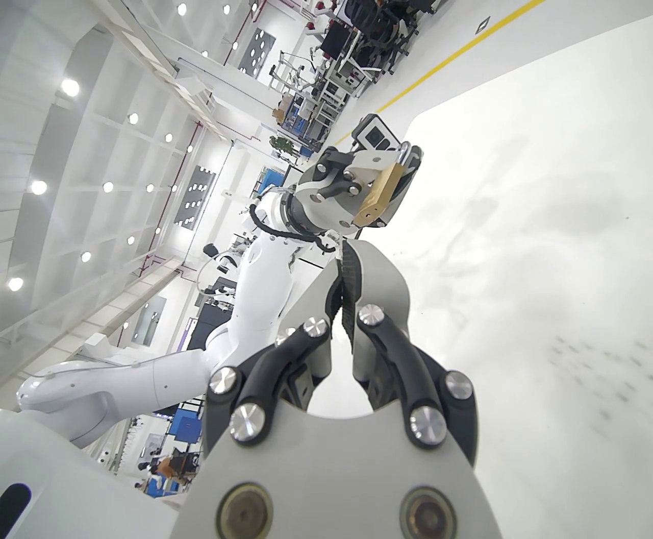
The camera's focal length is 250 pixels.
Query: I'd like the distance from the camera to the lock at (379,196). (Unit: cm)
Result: approximately 16.3 cm
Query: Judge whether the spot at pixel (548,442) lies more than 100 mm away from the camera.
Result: yep
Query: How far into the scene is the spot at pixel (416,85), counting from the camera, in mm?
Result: approximately 2451 mm
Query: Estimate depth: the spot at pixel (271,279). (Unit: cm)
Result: approximately 35.2 cm
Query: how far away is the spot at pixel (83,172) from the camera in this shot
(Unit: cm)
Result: approximately 305.0 cm
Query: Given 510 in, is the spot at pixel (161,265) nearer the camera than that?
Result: yep
